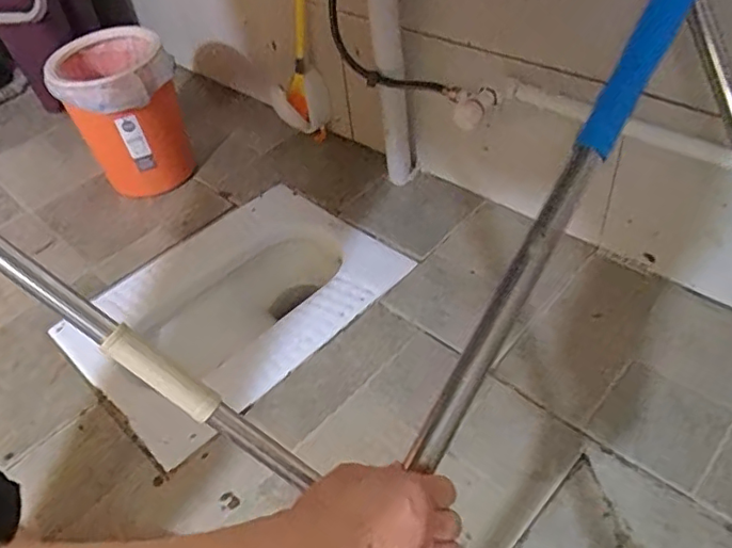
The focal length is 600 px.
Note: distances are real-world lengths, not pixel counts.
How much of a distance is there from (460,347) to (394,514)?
581 mm

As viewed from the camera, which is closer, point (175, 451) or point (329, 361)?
point (175, 451)

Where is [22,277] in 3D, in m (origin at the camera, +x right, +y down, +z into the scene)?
(-0.224, 0.002, 0.391)

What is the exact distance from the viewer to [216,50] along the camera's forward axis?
1.48 meters

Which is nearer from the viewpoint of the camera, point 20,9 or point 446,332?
point 446,332

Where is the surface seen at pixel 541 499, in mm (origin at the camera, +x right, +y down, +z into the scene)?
(219, 281, 746)

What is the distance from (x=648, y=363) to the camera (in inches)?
33.91

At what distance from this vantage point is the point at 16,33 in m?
1.43

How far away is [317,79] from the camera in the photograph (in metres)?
1.30

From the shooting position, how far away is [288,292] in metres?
1.20

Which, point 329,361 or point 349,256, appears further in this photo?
point 349,256

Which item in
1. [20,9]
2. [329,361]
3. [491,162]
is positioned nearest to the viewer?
[329,361]

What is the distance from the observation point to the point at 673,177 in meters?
0.82

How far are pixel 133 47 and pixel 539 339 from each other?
3.122 feet

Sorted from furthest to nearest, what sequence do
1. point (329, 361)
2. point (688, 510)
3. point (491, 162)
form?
point (491, 162) → point (329, 361) → point (688, 510)

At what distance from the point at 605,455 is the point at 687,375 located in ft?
0.57

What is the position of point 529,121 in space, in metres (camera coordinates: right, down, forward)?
(0.262, -0.245, 0.958)

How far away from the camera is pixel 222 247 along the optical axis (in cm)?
123.7

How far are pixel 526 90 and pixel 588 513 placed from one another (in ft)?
2.00

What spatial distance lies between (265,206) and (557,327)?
0.62 meters

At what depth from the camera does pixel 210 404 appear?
0.43 m

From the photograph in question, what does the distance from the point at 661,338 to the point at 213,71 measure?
1.23 meters

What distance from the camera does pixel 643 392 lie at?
0.83 meters
